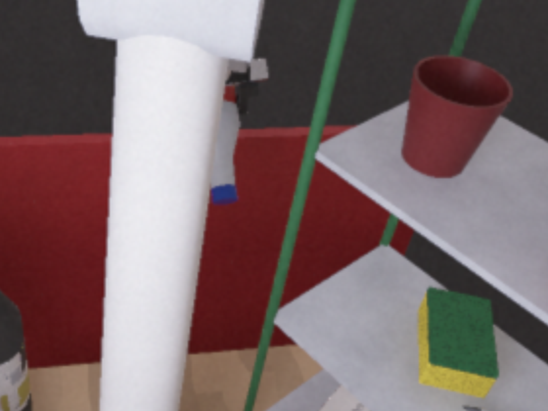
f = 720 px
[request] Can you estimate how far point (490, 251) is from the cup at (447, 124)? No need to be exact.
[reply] 4 inches
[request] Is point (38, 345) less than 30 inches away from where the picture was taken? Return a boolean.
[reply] false
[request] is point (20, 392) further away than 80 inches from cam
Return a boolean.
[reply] false
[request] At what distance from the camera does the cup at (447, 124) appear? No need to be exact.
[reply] 23 inches
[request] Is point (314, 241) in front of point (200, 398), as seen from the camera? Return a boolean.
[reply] false
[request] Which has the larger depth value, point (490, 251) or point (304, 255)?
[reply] point (304, 255)
